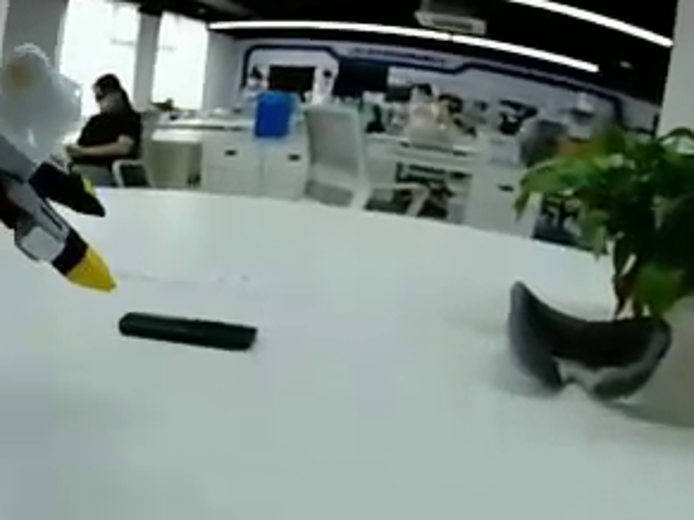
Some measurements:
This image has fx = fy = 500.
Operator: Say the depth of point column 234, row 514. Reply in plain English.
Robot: It's 270 millimeters away.
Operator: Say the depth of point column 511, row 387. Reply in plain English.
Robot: It's 442 millimeters away.
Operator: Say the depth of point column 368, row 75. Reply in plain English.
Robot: It's 4998 millimeters away.
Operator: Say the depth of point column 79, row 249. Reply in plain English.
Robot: It's 338 millimeters away.
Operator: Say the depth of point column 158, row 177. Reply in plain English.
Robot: It's 2962 millimeters away.
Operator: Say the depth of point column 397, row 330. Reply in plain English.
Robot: It's 547 millimeters away.
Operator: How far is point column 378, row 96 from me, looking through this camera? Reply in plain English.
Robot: 4943 millimeters, roughly.
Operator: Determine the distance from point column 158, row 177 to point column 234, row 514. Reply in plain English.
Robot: Just about 2990 millimeters.
